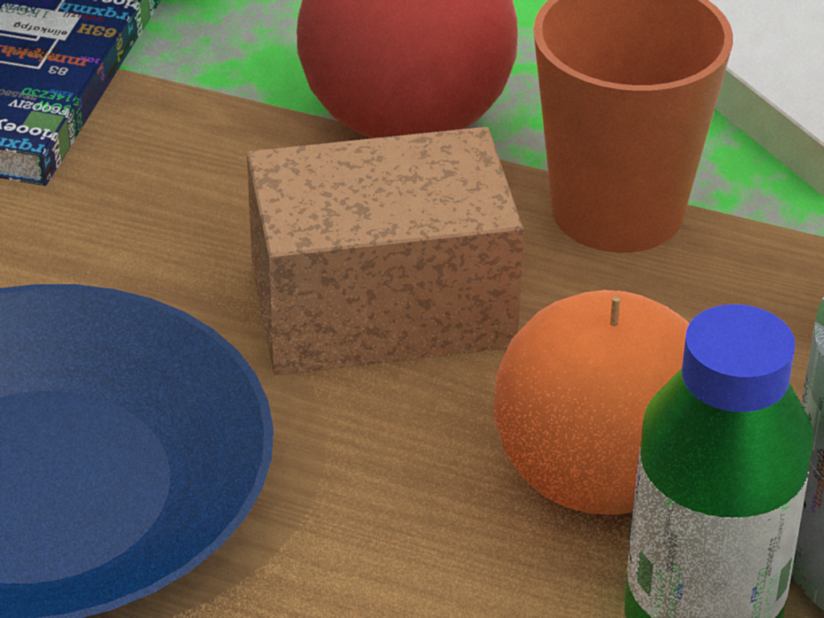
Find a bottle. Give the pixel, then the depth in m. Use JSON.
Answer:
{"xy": [721, 475], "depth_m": 0.647}

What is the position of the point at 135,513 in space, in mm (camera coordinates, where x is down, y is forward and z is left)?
(65, 739, 87)

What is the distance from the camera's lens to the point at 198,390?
0.77 metres

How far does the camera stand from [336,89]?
85.7 centimetres

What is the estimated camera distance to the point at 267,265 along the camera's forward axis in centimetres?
76.9

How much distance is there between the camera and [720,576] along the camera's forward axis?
0.67 m

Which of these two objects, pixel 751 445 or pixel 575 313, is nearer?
pixel 751 445

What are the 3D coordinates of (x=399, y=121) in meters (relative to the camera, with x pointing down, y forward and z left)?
(-0.069, 0.858, 0.005)

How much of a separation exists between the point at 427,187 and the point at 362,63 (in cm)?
7.9

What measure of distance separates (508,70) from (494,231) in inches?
4.69

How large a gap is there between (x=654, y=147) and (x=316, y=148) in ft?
0.38

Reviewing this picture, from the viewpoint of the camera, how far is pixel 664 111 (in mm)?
794

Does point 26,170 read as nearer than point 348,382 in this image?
No

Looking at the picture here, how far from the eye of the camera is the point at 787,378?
64.2 centimetres

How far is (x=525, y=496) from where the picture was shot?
75.2cm

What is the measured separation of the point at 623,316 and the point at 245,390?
0.418ft

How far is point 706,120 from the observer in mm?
814

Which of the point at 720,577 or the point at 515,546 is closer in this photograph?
the point at 720,577
